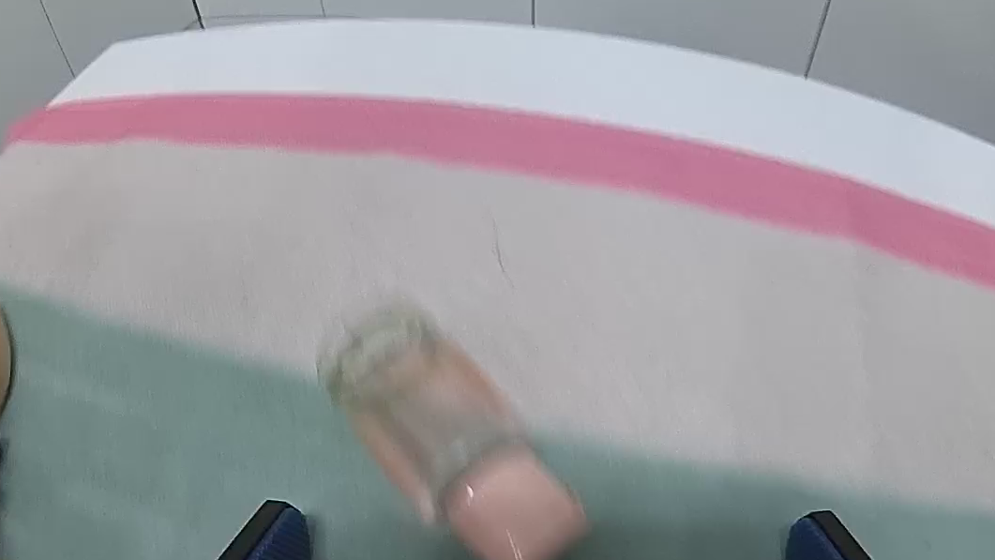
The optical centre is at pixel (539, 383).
(1) What is the 3D position of the small bottle relative to the camera, given as x, y, z in cm with axes x right, y down, z forward?
Solution: (-2.0, 1.3, 10.2)
